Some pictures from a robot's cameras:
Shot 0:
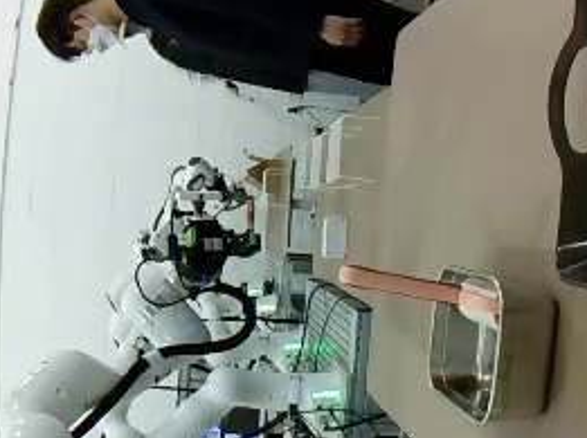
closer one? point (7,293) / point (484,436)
point (484,436)

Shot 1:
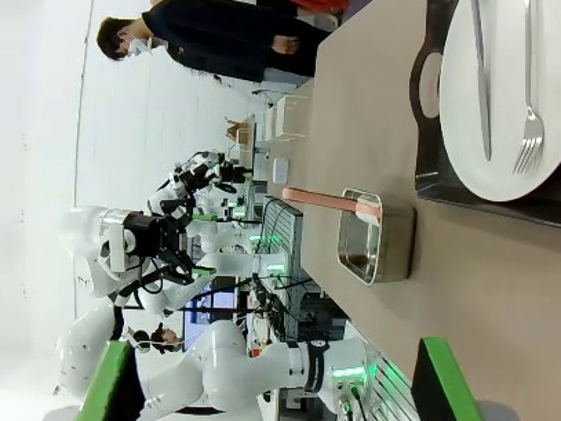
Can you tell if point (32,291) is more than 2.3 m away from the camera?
Yep.

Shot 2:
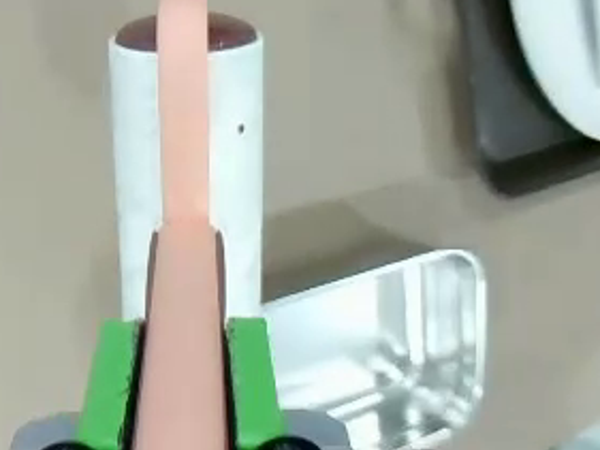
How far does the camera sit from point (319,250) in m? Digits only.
0.5

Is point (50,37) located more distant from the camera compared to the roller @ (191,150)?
Yep.

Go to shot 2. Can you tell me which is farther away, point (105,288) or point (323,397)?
point (323,397)

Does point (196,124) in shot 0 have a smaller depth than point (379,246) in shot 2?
Nope.

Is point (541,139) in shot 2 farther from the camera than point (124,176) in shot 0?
Nope.

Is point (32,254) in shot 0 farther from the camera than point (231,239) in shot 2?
Yep.

